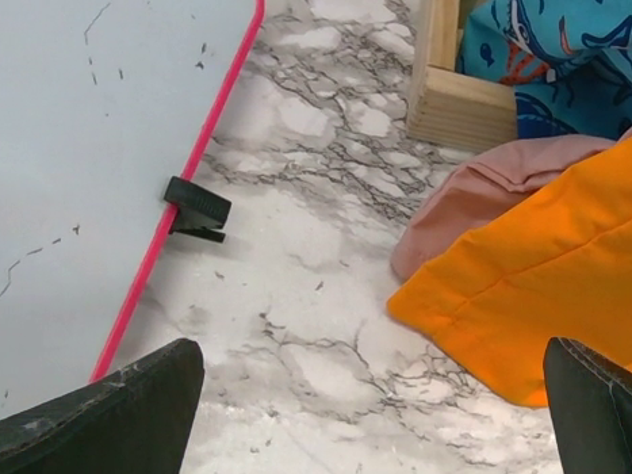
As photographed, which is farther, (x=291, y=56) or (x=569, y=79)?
(x=291, y=56)

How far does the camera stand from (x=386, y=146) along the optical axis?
37.8 centimetres

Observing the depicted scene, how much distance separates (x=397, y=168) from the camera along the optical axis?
0.37 m

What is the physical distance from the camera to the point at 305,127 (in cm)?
37.8

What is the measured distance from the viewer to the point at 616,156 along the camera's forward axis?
0.616 ft

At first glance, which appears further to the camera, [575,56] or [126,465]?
[575,56]

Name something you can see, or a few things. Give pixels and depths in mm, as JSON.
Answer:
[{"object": "blue printed shorts", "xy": [609, 0], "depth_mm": 206}, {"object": "pink shorts", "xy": [475, 190], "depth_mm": 292}]

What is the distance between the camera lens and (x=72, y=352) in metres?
0.27

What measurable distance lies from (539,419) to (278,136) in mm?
231

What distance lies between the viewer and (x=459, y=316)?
28.1cm

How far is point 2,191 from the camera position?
9.77 inches

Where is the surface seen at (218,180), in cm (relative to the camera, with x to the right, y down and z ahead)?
(-5.5, -3.2, 35.8)

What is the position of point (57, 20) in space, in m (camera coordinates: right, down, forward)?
(-0.107, -0.090, 0.270)

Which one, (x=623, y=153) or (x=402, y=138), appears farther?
(x=402, y=138)

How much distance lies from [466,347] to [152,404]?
8.67 inches

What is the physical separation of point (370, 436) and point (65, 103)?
21.3cm

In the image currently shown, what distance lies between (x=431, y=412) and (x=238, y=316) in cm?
11.8

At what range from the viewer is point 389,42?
412 millimetres
